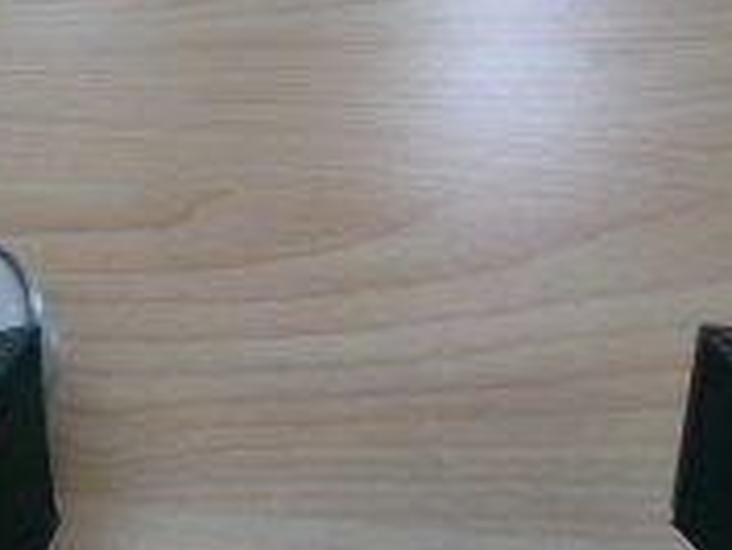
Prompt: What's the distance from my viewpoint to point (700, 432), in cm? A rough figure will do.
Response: Looks like 9 centimeters.

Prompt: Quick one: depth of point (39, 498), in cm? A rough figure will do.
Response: Maybe 9 centimeters.

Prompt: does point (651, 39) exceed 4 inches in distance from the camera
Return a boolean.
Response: true

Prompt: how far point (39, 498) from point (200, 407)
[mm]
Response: Around 90 millimeters, point to point.

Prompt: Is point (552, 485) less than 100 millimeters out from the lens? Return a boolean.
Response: false

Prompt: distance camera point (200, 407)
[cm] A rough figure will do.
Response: About 18 centimeters.

